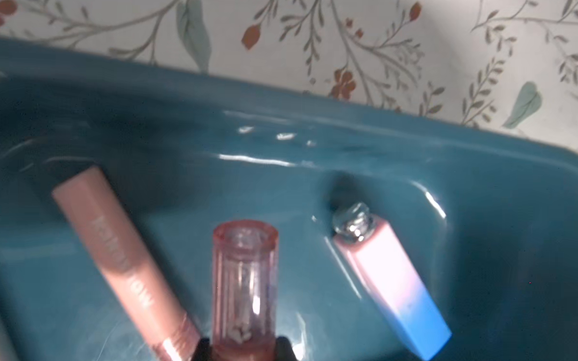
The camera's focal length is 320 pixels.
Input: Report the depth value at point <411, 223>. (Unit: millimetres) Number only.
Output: 171
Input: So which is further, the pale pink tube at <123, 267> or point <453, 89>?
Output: point <453, 89>
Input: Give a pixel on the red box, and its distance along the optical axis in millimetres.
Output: Red box not visible
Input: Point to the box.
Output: <528, 242>
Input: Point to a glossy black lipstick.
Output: Can't see any glossy black lipstick
